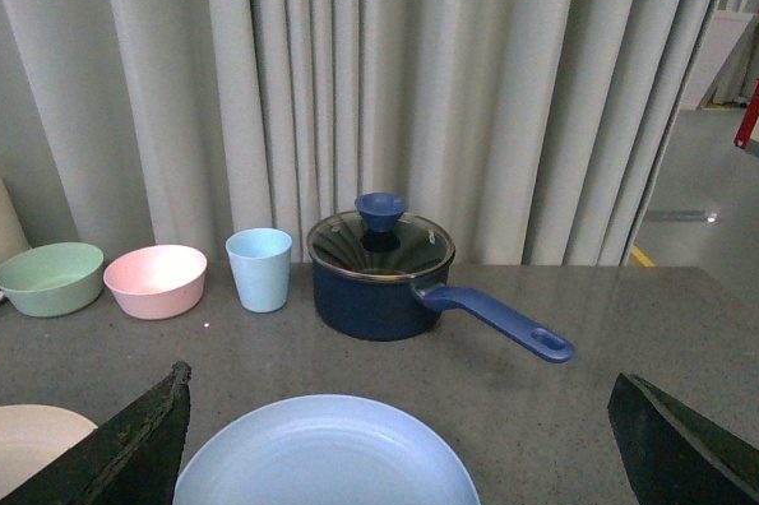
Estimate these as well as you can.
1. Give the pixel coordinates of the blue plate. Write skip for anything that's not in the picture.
column 322, row 490
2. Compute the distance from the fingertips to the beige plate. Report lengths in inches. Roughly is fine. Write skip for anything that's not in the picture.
18 in.
